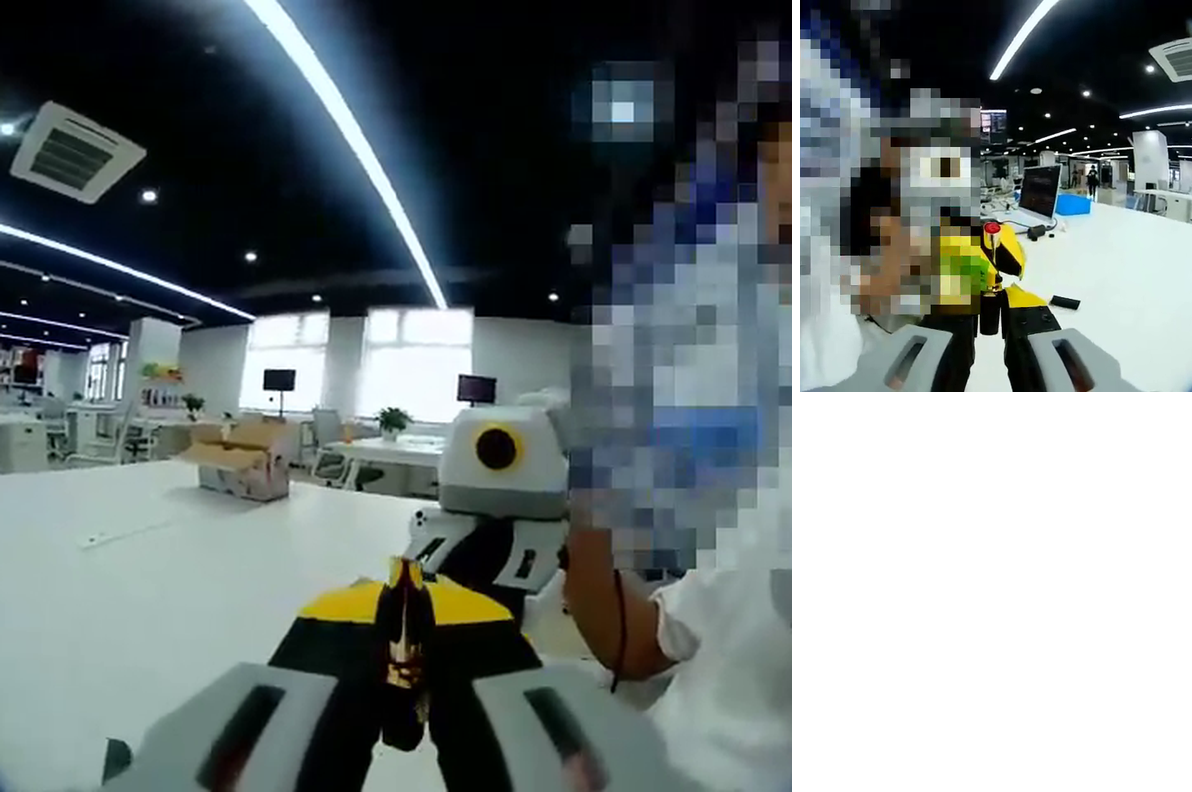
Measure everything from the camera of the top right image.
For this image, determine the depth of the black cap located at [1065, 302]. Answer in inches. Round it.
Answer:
9 inches
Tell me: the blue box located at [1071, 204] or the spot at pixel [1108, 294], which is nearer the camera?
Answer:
the spot at pixel [1108, 294]
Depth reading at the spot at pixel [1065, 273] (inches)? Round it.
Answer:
14 inches
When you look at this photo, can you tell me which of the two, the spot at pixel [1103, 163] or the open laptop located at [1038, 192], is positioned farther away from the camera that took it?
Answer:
the spot at pixel [1103, 163]
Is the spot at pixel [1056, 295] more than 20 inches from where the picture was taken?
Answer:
no
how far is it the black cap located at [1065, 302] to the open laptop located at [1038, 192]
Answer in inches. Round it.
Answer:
23 inches
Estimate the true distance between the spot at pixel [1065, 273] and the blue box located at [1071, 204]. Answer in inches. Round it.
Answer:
25 inches
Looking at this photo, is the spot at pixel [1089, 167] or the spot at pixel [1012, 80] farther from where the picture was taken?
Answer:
the spot at pixel [1089, 167]
